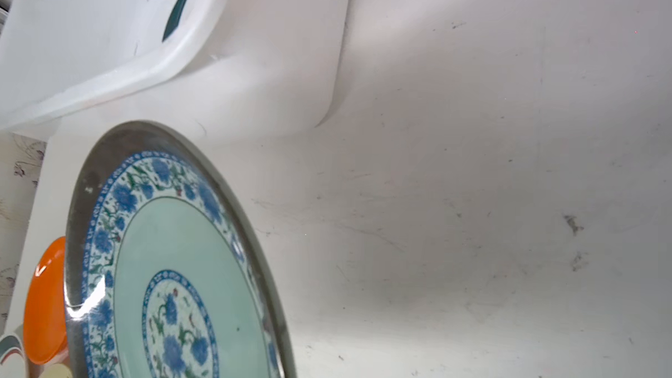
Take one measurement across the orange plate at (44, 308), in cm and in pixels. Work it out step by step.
True span ≈ 14.1 cm
Edge pixels: (43, 253), (45, 363)
Apparent span = √((45 − 43)² + (363 − 253)²) = 110 px
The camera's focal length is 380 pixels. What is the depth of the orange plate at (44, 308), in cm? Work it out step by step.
Distance = focal length × true span ÷ apparent span = 380 × 14.1 ÷ 110 = 48.7 cm
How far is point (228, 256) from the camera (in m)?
0.122
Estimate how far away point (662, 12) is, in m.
0.190
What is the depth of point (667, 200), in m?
0.172
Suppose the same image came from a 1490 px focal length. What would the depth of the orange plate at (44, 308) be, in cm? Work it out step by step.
Distance = focal length × true span ÷ apparent span = 1490 × 14.1 ÷ 110 = 191.0 cm
